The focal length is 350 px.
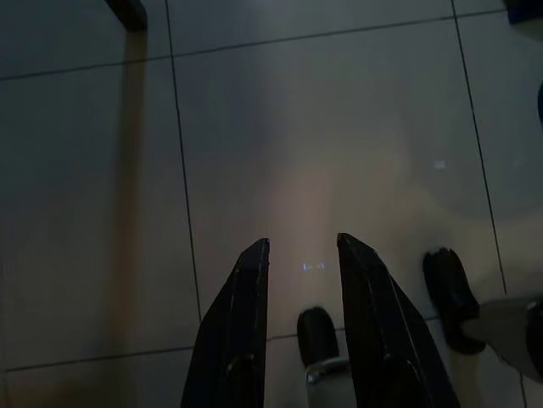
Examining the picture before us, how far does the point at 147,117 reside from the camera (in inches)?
25.54

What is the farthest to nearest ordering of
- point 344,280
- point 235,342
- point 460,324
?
point 460,324 → point 344,280 → point 235,342

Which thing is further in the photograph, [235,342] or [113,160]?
[113,160]

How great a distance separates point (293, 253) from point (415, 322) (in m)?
0.55

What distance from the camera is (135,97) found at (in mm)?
651

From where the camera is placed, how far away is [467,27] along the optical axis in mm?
654

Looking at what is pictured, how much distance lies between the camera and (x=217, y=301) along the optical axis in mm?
83

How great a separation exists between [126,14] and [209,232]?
1.349 feet

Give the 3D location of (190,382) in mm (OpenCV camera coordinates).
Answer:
(-16, 34, 65)

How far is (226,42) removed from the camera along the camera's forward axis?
65.6cm

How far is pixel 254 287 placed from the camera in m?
0.08

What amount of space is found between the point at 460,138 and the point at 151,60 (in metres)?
0.59

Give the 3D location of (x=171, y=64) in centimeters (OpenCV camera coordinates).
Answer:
(-19.2, -26.1, 65.5)

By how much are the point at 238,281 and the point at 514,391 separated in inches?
28.94

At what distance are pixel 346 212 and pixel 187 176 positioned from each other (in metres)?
0.30

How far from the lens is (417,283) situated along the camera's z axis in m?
0.62

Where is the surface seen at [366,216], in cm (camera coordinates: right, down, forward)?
(16.6, 2.4, 62.5)

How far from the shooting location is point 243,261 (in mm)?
93

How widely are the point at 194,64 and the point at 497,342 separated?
0.66 metres

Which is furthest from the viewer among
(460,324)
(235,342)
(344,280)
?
(460,324)

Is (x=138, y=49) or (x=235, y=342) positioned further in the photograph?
(x=138, y=49)

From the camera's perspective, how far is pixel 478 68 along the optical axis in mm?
647
